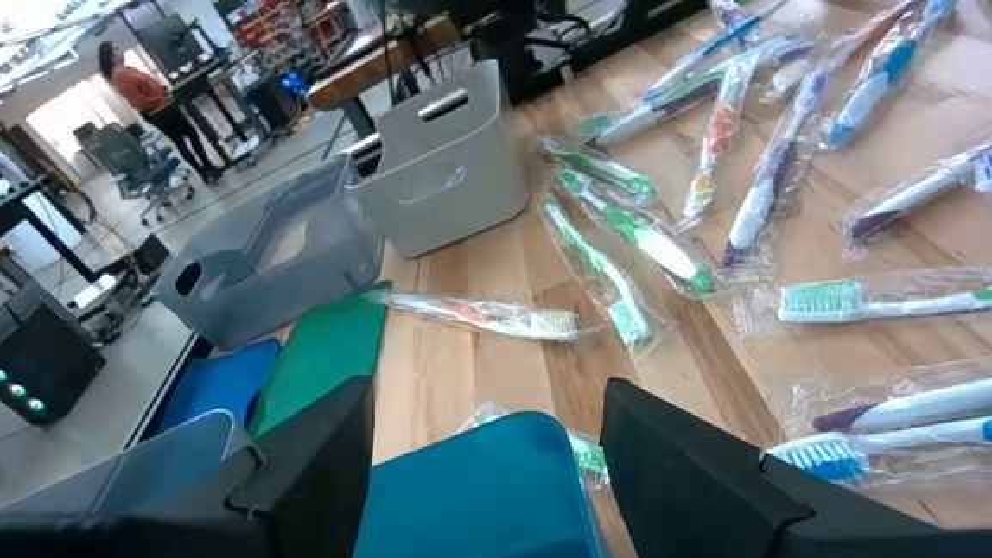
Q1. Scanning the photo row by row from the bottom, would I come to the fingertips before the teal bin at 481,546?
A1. no

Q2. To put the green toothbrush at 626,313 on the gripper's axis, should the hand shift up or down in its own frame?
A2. down

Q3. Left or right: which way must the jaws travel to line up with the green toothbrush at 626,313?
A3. right

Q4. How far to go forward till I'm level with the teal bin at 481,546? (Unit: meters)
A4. 0.090

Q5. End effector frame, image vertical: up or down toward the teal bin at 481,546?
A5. down

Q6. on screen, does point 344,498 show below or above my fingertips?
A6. below

